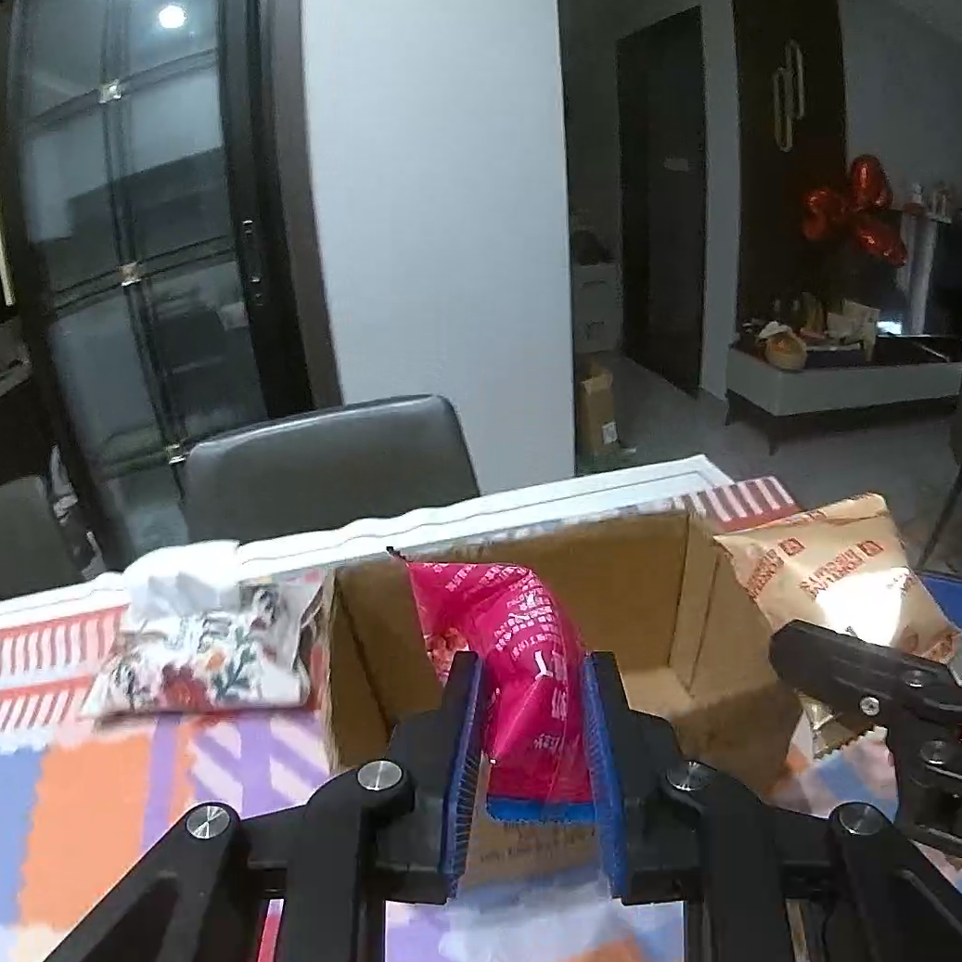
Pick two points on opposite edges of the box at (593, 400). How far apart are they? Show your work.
True size ≈ 26.3 cm
Edge pixels: (590, 364), (600, 455)
Size in the image = √((600 - 590)² + (455 - 364)²) = 92 px
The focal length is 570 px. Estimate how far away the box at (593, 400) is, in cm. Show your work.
Distance from the camera = focal length · true size / size in the image = 570 · 26.3 / 92 = 162.9 cm
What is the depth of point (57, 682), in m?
0.418
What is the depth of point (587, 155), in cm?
302.5
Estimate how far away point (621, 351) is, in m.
3.627
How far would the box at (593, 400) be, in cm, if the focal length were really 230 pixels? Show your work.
Distance from the camera = focal length · true size / size in the image = 230 · 26.3 / 92 = 65.8 cm
